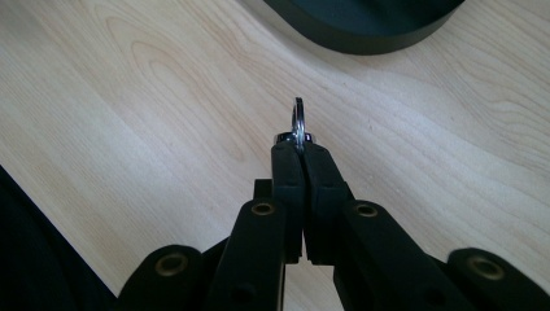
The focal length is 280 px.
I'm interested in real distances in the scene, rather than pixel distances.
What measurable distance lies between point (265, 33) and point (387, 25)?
84 millimetres

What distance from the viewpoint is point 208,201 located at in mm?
201

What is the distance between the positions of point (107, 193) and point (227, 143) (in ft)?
0.318

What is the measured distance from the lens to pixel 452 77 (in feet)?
0.643

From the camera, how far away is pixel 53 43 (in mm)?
219

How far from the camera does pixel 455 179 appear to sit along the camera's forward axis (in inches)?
7.50

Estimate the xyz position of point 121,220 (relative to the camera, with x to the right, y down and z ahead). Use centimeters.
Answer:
(-11.1, 4.8, 20.4)

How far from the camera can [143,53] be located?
213 mm

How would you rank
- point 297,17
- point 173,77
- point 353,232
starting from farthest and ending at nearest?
1. point 173,77
2. point 297,17
3. point 353,232

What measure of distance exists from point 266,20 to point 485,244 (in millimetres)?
218

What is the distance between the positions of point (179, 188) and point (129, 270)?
0.069 meters

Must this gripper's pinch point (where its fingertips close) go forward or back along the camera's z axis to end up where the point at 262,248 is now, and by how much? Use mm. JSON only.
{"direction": "back", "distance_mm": 53}

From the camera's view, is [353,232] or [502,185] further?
[502,185]

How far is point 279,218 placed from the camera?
6.9 cm

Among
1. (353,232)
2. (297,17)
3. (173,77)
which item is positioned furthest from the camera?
(173,77)

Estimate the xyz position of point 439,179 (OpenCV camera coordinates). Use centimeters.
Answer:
(11.2, 1.7, 19.1)

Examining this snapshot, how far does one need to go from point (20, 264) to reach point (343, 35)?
11.21 inches

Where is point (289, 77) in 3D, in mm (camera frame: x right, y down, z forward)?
(11, -57, 204)

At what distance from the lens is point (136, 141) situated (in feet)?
0.682

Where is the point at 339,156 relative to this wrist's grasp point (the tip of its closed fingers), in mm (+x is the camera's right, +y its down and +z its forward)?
(36, -6, 85)

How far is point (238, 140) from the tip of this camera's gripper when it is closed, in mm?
98

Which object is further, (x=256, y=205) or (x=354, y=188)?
(x=354, y=188)

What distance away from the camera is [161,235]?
0.660 feet

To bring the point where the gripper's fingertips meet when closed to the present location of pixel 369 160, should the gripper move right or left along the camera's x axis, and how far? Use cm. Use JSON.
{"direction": "right", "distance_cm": 5.7}

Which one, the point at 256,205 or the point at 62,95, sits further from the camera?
the point at 62,95

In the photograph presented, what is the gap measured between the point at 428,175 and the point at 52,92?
28.5cm

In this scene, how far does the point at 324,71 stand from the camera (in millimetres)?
202
